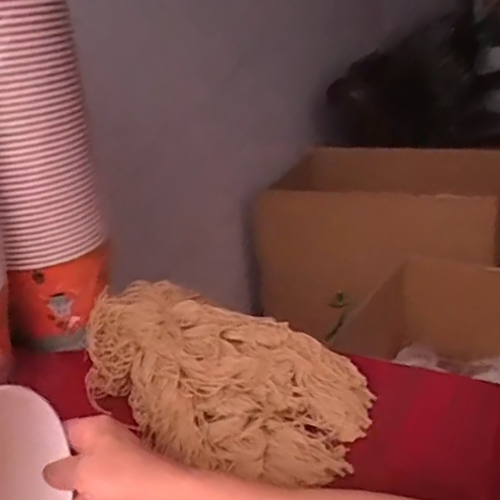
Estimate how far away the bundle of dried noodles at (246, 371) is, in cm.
63.6
